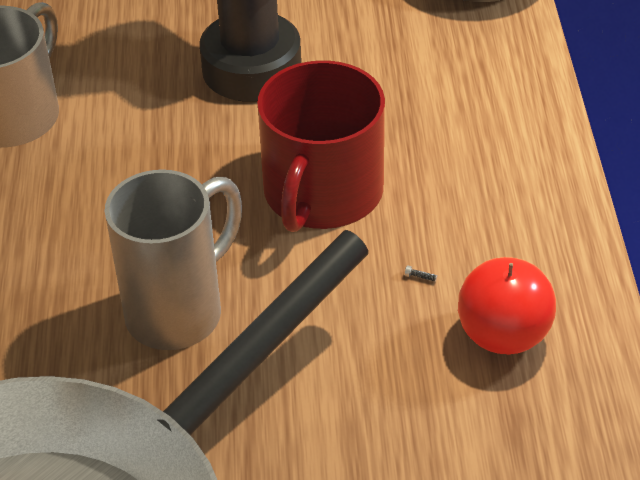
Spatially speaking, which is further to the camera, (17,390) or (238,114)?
(238,114)

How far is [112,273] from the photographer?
998 mm

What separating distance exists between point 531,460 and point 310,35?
17.42 inches

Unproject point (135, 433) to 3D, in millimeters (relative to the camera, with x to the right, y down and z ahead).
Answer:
(-111, 117, 869)

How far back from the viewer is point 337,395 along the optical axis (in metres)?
0.920

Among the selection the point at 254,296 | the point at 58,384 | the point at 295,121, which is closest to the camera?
the point at 58,384

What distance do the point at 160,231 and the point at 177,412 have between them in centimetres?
14.8

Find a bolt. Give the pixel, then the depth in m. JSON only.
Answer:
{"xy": [419, 274], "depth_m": 0.983}

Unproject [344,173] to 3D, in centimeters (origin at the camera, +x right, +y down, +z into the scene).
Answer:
(1.7, -4.6, 98.7)

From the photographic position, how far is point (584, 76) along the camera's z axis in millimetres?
2058

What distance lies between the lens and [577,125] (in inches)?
43.00

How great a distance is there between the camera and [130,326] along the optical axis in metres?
0.950

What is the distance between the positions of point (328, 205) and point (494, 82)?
0.673 ft

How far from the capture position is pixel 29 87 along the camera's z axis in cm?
106.2

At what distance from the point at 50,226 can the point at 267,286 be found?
0.168 metres

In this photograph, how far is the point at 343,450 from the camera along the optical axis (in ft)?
2.920

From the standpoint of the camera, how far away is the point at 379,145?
999 millimetres

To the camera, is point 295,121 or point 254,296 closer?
point 254,296
